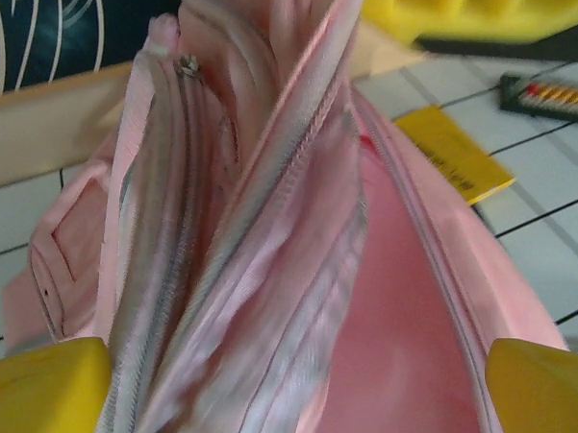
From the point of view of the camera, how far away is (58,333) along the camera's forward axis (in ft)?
1.019

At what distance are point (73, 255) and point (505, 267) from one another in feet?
1.139

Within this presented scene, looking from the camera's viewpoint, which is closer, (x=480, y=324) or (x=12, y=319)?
(x=480, y=324)

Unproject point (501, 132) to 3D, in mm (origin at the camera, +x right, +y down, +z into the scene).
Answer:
(282, -112, 501)

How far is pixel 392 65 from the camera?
0.569 m

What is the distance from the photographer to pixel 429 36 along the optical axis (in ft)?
0.294

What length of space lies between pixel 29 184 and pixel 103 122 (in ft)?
0.401

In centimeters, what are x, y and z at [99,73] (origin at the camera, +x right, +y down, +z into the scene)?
(-20.5, -15.5, 41.0)

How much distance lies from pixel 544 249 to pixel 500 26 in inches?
15.64

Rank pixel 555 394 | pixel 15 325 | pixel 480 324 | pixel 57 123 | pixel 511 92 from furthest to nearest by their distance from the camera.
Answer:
1. pixel 511 92
2. pixel 57 123
3. pixel 15 325
4. pixel 480 324
5. pixel 555 394

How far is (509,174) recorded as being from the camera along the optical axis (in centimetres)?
43.0

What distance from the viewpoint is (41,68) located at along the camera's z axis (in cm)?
38.4

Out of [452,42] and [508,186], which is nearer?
[452,42]

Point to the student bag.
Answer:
(303, 228)

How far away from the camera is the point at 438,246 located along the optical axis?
0.527 feet

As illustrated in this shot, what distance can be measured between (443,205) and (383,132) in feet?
0.150

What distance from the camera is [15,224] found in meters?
0.432

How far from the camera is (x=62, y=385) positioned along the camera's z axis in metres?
0.075
